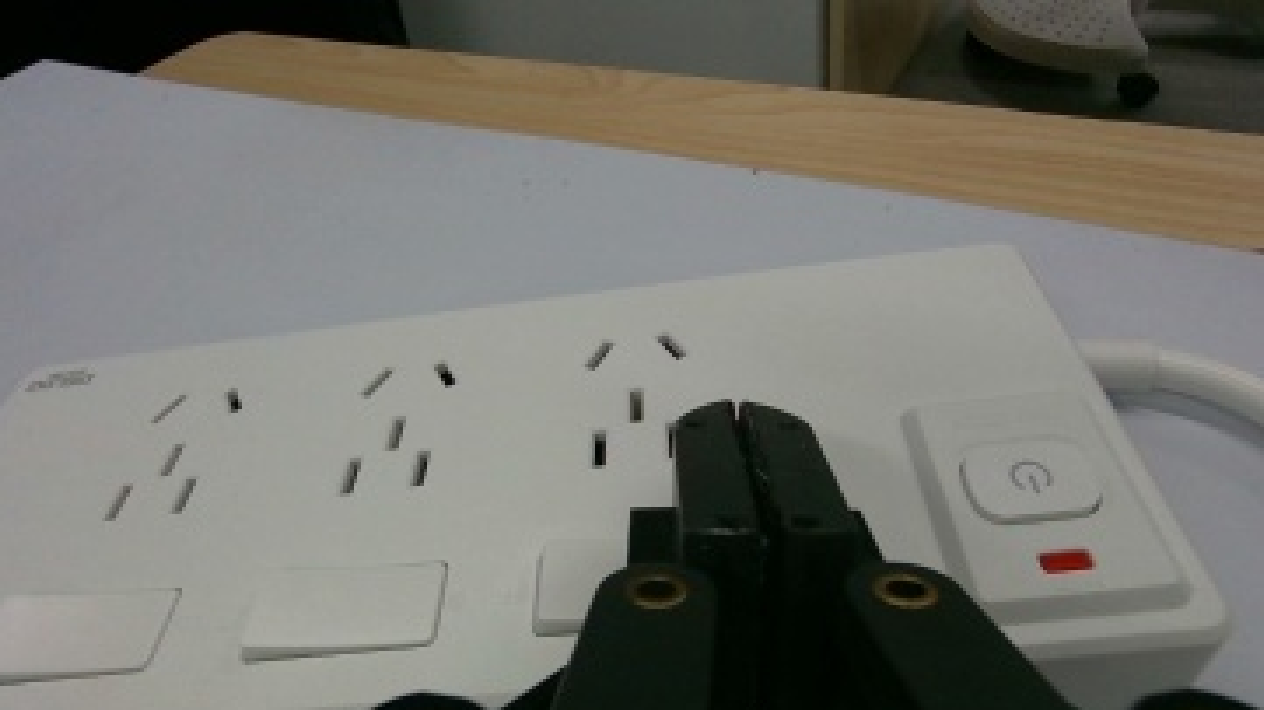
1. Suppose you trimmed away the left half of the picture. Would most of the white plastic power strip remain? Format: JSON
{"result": "no"}
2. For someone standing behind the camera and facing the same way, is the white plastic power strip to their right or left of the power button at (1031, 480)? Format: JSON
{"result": "left"}
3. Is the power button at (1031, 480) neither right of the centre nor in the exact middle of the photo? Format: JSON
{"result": "no"}
